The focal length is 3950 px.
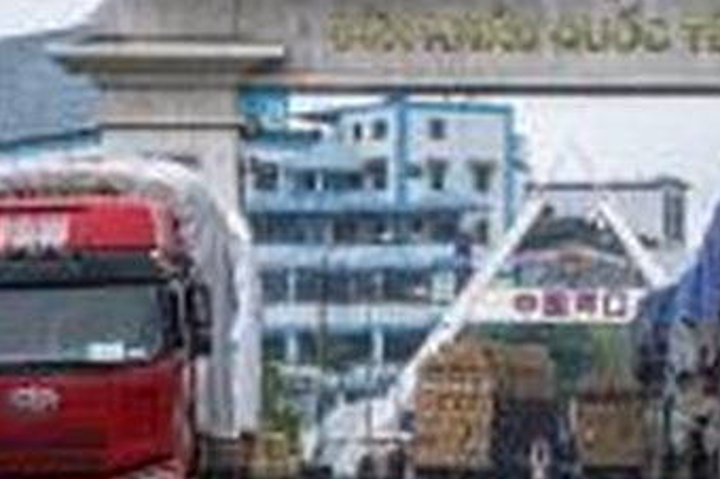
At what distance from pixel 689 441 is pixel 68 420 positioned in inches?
968

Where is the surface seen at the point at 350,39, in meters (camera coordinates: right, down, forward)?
(-0.13, -2.79, 55.16)

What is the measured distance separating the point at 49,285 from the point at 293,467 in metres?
46.4

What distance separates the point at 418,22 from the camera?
5506 centimetres

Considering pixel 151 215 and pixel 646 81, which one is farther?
pixel 646 81

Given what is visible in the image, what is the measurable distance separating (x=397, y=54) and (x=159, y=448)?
27053 millimetres

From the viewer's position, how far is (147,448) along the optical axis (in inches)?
1115

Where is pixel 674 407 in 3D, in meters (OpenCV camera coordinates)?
(4.41, 2.36, 55.35)

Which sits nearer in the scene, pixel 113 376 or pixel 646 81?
pixel 113 376

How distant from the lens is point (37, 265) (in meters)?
28.2

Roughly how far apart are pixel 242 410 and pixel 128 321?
9372mm

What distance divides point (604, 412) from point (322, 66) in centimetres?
2354

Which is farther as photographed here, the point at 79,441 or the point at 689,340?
the point at 689,340

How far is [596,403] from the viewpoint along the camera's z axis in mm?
77560

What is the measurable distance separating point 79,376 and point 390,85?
2727 centimetres

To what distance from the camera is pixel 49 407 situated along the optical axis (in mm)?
27992

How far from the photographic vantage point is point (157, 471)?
2838cm

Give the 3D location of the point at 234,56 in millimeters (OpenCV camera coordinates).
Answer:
(-1738, -2528, 54632)

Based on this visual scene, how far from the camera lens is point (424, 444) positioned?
73628 millimetres

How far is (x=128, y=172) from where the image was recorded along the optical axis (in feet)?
98.7

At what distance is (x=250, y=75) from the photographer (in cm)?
5488
